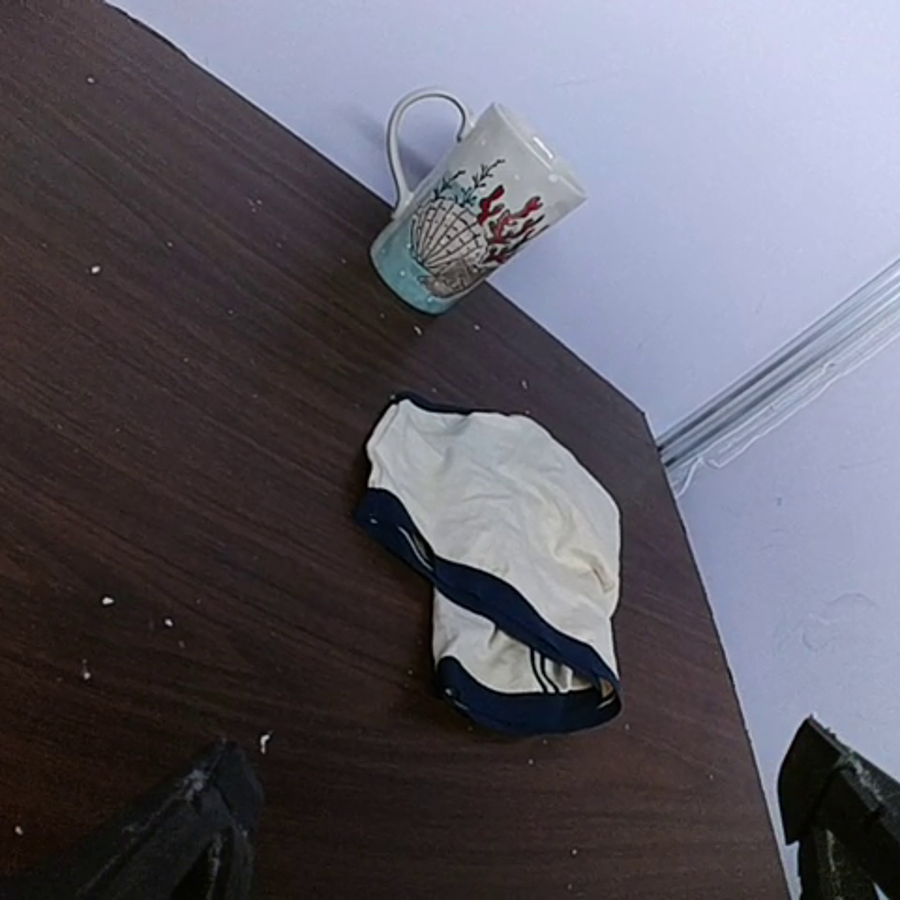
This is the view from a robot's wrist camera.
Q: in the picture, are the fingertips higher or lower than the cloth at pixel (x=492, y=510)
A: Lower.
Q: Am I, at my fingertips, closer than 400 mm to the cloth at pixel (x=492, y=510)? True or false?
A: True.
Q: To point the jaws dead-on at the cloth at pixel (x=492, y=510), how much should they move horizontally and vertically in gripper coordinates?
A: 12 mm to the left / 72 mm down.
